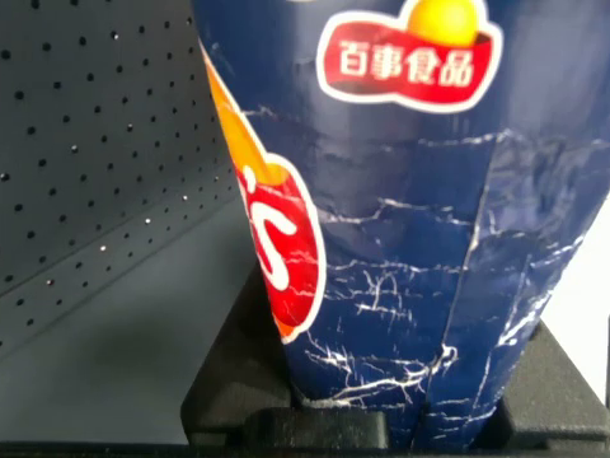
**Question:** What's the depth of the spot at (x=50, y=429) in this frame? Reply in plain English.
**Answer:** Depth: 11.9 in.

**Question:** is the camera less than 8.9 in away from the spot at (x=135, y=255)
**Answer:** No.

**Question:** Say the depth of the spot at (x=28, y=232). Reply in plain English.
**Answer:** Close to 12.8 in.

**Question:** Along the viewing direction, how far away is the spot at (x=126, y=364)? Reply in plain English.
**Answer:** Around 13.7 in.

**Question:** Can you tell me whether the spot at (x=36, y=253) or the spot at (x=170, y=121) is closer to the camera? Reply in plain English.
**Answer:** The spot at (x=36, y=253), I think.

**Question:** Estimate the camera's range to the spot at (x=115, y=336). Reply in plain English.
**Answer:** The spot at (x=115, y=336) sits about 14.5 in away.

